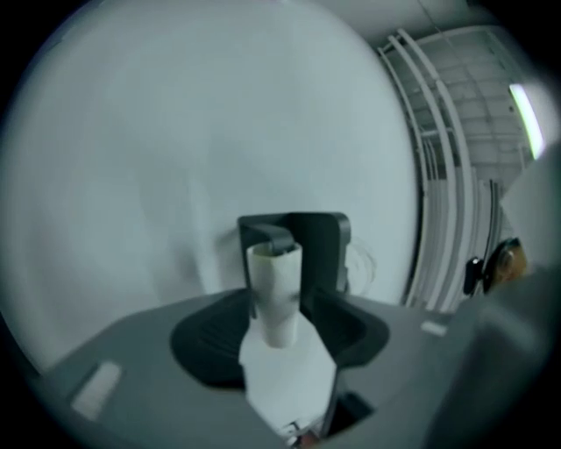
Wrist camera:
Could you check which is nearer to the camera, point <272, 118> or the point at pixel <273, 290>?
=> The point at pixel <273, 290>.
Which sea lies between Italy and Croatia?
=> The Adriatic Sea lies between Italy and Croatia.
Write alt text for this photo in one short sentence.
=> A fisheye view of a pale cylindrical object by a dark gripper, in front of a plain pale wall.
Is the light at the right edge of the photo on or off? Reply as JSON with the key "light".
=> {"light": "on"}
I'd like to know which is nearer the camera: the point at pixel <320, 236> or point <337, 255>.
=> Point <337, 255>.
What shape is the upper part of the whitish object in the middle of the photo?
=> Roughly a cylinder
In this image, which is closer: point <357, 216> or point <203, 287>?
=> Point <203, 287>.
